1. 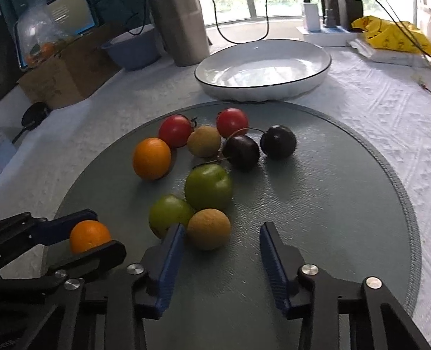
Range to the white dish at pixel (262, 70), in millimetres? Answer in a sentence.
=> Relative to the camera, the white dish at pixel (262, 70) sits at a depth of 272 mm.
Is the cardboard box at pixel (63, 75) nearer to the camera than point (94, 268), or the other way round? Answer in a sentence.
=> In the comparison between point (94, 268) and the cardboard box at pixel (63, 75), the closer to the camera is point (94, 268).
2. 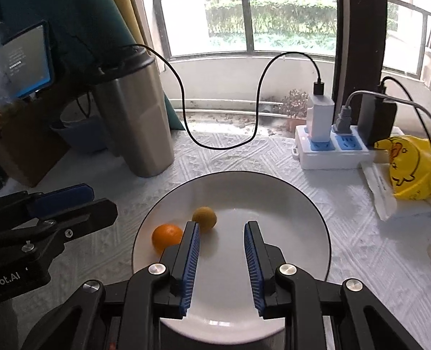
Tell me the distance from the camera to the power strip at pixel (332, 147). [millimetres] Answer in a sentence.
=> The power strip at pixel (332, 147) has a depth from the camera of 253 mm.
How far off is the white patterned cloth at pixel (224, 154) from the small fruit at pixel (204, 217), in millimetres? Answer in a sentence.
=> The small fruit at pixel (204, 217) and the white patterned cloth at pixel (224, 154) are 128 mm apart.
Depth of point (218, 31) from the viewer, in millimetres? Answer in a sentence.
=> The scene depth at point (218, 31) is 1516 mm.
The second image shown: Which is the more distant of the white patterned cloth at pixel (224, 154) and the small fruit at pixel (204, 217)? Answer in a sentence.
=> For the white patterned cloth at pixel (224, 154) versus the small fruit at pixel (204, 217), the deeper object is the white patterned cloth.
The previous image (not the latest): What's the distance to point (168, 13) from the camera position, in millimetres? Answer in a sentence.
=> The distance between the lens and point (168, 13) is 291 mm.
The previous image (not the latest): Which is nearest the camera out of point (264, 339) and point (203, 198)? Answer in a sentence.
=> Comparing point (264, 339) and point (203, 198), the smaller distance from the camera belongs to point (264, 339).
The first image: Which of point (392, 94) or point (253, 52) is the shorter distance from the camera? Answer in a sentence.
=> Between point (392, 94) and point (253, 52), the one that comes first in depth is point (392, 94).
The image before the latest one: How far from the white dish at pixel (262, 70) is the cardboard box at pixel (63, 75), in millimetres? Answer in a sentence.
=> The estimated distance from the white dish at pixel (262, 70) to the cardboard box at pixel (63, 75) is 394 mm.
